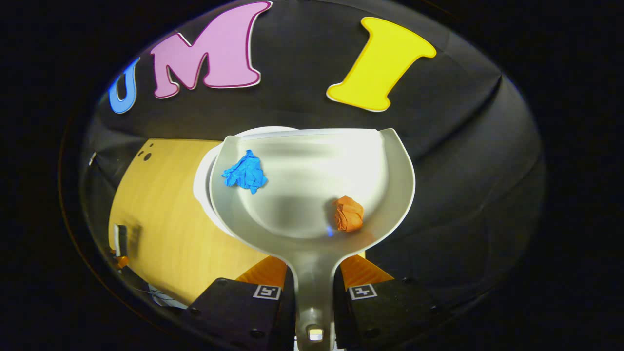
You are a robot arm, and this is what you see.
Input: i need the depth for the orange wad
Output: approx. 14.4 centimeters
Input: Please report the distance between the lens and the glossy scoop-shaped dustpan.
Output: approx. 14.9 centimeters
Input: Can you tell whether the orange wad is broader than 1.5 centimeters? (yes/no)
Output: yes
